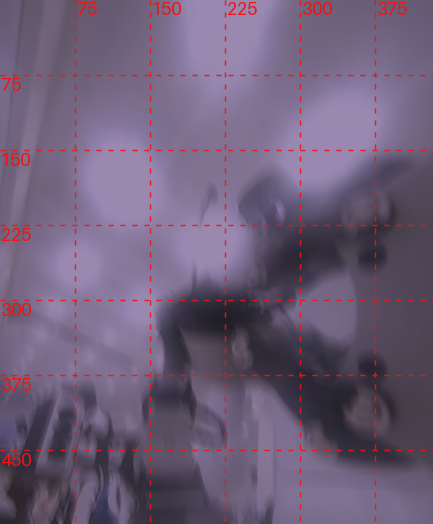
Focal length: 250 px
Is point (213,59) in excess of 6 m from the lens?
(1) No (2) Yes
(1) No
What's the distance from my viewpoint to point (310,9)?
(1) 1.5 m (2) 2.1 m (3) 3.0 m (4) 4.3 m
(3) 3.0 m
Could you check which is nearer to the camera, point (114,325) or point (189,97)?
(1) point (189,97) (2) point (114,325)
(1) point (189,97)
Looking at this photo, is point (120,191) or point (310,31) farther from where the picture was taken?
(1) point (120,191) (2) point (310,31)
(1) point (120,191)
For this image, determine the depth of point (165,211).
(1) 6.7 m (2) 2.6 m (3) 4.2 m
(3) 4.2 m
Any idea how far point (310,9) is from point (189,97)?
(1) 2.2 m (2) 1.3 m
(2) 1.3 m
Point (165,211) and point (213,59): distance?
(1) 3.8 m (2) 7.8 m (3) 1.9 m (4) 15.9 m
(3) 1.9 m
